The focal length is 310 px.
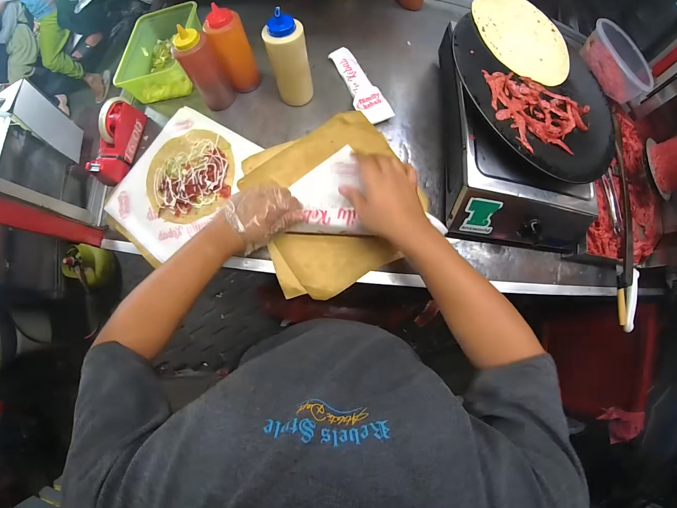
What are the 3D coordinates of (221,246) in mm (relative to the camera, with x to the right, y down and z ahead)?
(-160, -9, 409)

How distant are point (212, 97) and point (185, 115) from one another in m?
0.077

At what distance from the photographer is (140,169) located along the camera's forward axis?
0.488 m

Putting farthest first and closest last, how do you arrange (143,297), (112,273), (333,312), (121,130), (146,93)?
(112,273) → (333,312) → (146,93) → (121,130) → (143,297)

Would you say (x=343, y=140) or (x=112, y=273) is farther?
(x=112, y=273)

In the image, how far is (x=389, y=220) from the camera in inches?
14.95

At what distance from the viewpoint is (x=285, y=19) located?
1.071ft

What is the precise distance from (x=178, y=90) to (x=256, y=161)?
0.248 metres

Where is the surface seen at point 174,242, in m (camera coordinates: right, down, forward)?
(-0.283, -0.018, 0.489)

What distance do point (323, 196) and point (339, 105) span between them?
0.584ft

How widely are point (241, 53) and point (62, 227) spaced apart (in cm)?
49.3

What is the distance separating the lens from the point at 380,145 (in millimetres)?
486

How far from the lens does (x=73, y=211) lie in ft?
1.461

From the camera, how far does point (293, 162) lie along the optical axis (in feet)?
1.640

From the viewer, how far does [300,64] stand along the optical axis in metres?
0.410

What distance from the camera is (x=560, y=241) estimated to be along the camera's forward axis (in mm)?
453

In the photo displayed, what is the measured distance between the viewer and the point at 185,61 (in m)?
0.359

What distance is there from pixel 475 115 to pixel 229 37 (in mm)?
385

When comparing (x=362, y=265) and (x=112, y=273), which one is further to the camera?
(x=112, y=273)

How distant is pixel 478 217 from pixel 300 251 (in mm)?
280

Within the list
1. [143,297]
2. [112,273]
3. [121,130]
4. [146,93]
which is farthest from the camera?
[112,273]

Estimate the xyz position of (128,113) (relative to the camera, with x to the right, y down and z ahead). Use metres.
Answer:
(-0.397, -0.267, 0.451)
